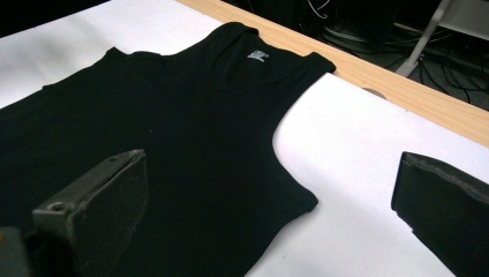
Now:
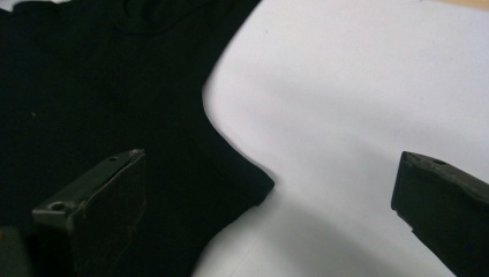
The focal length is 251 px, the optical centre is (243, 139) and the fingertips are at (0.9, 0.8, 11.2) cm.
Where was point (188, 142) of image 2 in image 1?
[264, 169]
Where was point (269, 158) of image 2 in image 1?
[312, 187]
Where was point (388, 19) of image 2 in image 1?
[387, 118]
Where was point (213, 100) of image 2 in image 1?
[279, 147]
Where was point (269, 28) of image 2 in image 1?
[313, 107]
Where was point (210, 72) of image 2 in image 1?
[276, 128]
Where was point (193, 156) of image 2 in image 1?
[267, 178]
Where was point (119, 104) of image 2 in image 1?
[215, 136]
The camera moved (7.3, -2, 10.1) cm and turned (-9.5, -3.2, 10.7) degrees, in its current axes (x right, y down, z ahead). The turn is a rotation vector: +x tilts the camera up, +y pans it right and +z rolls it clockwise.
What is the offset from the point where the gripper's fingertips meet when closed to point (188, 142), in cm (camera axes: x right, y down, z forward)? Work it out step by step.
In image 1: (264, 169)
Lens distortion: small
With the camera's turn undone = (264, 169) rotated by (9.5, 3.2, -10.7) degrees = (279, 122)
Shift in x = 279 - 188 = 91 px
Pixels from centre = 279 - 243 = 36 px
Depth = (focal length * move right - pixels from centre * move ahead) / shift = (251 * 7.3 - 36 * 10.1) / 91 = (1832.3 - 363.6) / 91 = 1468.7 / 91 = 16.1 cm
Right of the camera = (x - centre x) * depth / focal length = (188 - 243) * 16.1 / 251 = -3.5 cm
Down from the camera = (y - centre y) * depth / focal length = (142 - 139) * 16.1 / 251 = 0.2 cm
From the fingertips = (right, down, depth) - fingertips = (-3.5, 0.2, 16.1) - (0.9, 0.8, 11.2) = (-4.4, -0.6, 4.9) cm
Between the fingers? no
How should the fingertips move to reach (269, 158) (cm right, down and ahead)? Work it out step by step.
In image 1: (312, 187)
Lens distortion: small
With the camera's turn undone = (312, 187) rotated by (9.5, 3.2, -10.7) degrees = (330, 131)
Shift in x = 330 - 269 = 61 px
Pixels from centre = 330 - 243 = 87 px
Depth = (focal length * move right - pixels from centre * move ahead) / shift = (251 * 7.3 - 87 * 10.1) / 61 = (1832.3 - 878.7) / 61 = 953.6 / 61 = 15.6 cm
Right of the camera = (x - centre x) * depth / focal length = (269 - 243) * 15.6 / 251 = 1.6 cm
Down from the camera = (y - centre y) * depth / focal length = (158 - 139) * 15.6 / 251 = 1.2 cm
From the fingertips = (right, down, depth) - fingertips = (1.6, 1.2, 15.6) - (0.9, 0.8, 11.2) = (0.7, 0.4, 4.4) cm
Between the fingers? no
